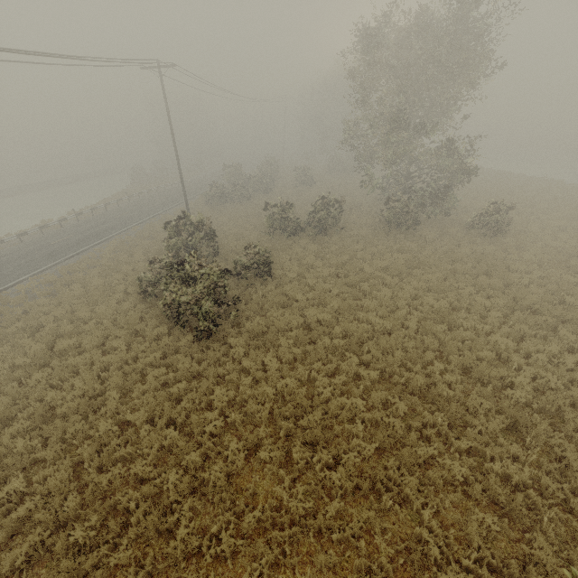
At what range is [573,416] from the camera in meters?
7.75

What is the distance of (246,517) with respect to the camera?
6.33 m

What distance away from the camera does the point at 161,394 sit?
30.7ft

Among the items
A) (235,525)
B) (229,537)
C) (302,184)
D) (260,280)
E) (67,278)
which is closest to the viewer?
(229,537)

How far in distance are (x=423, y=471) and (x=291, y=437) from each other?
136 inches

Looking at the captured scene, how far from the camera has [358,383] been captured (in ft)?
31.4

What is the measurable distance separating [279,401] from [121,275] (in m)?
13.7

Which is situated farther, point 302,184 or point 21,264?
point 302,184

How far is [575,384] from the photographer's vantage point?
8836 mm

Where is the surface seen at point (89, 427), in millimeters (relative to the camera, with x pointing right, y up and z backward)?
(-6013, -4186, -8727)

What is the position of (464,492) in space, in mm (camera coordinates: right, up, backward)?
(4136, -4795, -6805)

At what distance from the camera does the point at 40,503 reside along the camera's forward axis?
6.84m

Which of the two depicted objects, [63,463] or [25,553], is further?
[63,463]

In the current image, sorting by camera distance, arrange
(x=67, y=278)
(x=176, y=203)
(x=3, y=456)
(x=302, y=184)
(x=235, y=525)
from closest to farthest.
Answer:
(x=235, y=525), (x=3, y=456), (x=67, y=278), (x=176, y=203), (x=302, y=184)

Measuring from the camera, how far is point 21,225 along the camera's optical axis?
32969 millimetres

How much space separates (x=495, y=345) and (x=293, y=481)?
8605 millimetres

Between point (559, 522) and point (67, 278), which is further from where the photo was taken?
point (67, 278)

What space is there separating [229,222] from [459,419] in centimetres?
2233

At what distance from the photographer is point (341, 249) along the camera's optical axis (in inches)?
732

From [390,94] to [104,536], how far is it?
963 inches

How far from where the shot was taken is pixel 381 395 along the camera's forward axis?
8930 millimetres

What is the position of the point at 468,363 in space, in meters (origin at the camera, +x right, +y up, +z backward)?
(5.92, -2.46, -9.55)
